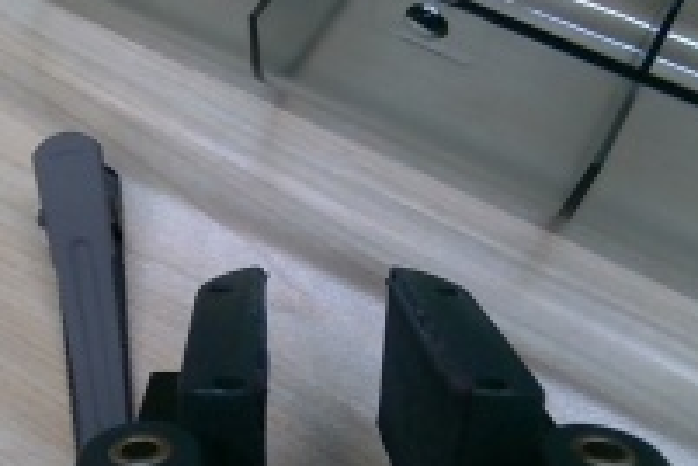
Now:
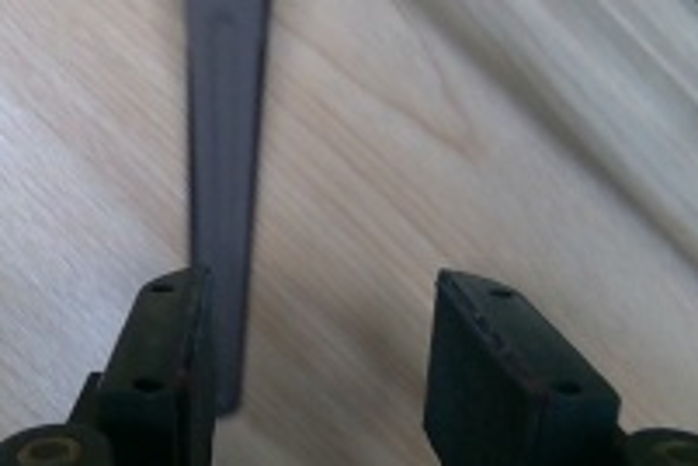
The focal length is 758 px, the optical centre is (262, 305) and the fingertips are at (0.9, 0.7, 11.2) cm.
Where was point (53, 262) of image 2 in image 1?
out of view
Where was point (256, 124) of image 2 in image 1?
[122, 323]
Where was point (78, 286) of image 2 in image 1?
out of view
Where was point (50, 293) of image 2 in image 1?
out of view
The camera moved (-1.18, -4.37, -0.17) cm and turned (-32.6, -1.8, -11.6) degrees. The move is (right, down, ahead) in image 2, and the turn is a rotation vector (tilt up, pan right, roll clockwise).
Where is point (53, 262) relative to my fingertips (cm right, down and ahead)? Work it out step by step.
Match in image 1: out of view, so can't triangulate
Depth by eye ≈ 11.8 cm
Right of the camera = (x - centre x) · depth / focal length = (53 - 262) · 11.8 / 758 = -3.3 cm
Down from the camera = (y - centre y) · depth / focal length = (262 - 305) · 11.8 / 758 = -0.7 cm
From the fingertips = (right, down, depth) - fingertips = (-3.3, -0.7, 11.8) - (0.9, 0.7, 11.2) = (-4.2, -1.4, 0.6) cm
Would the fingertips close on that exact spot? maybe
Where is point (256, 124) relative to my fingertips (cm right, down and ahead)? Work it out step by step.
Match in image 1: (122, 323)
Lens distortion: small
Without the rotation = (122, 323) rotated by (32.6, 1.8, 11.6) degrees = (173, -184)
Disparity in y = -184 - 124 = -308 px
Pixels from centre = -184 - 305 = -489 px
Depth = (focal length · move down - pixels from centre · move ahead) / disparity = (758 · (-4.37) - (-489) · (-0.17)) / (-308) = (-3312.46 - 83.13) / (-308) = -3395.59 / (-308) = 11.0 cm
Right of the camera = (x - centre x) · depth / focal length = (256 - 262) · 11.0 / 758 = -0.1 cm
Down from the camera = (y - centre y) · depth / focal length = (124 - 305) · 11.0 / 758 = -2.6 cm
From the fingertips = (right, down, depth) - fingertips = (-0.1, -2.6, 11.0) - (0.9, 0.7, 11.2) = (-1.0, -3.3, -0.2) cm
Would the fingertips close on that exact spot? no
